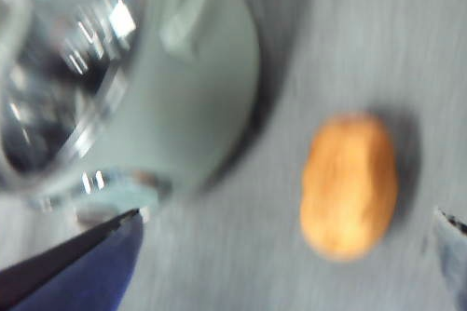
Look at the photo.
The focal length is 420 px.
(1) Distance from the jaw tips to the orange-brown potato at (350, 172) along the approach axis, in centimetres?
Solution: Approx. 12.0 centimetres.
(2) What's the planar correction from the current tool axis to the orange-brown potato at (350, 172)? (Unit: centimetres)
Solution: 3.4 centimetres to the right, then 4.1 centimetres down.
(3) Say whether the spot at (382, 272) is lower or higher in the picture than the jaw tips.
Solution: Lower.
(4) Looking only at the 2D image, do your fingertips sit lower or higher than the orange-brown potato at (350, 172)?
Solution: Lower.
